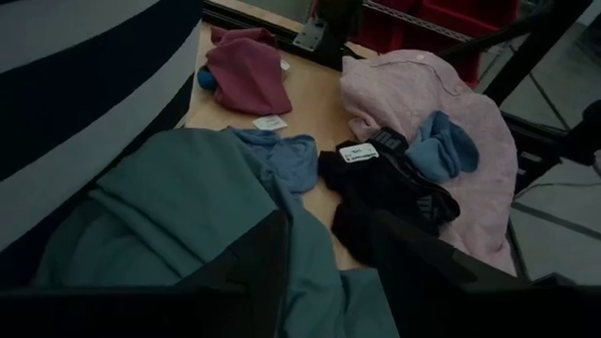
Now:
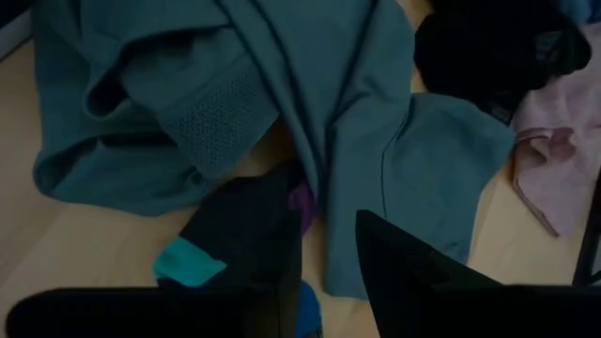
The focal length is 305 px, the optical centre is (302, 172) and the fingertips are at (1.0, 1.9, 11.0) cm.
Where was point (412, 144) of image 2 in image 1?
[358, 314]
